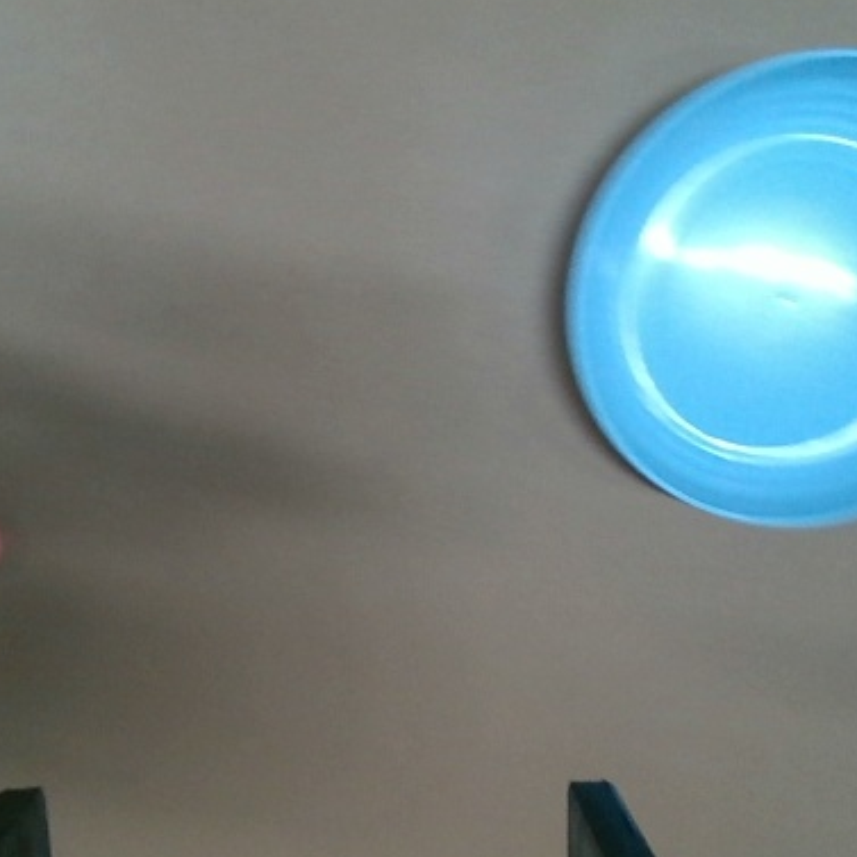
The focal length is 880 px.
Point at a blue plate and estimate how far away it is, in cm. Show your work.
Location: (821, 258)
Opposite edges: (789, 524), (842, 50)
Size in pixels = √((842 - 789)² + (524 - 50)²) = 477 px
Actual size ≈ 19.7 cm
Distance = focal length × actual size / size in pixels = 880 × 19.7 / 477 = 36.3 cm
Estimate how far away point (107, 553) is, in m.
0.450
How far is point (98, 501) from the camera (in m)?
0.443
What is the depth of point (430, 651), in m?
0.448
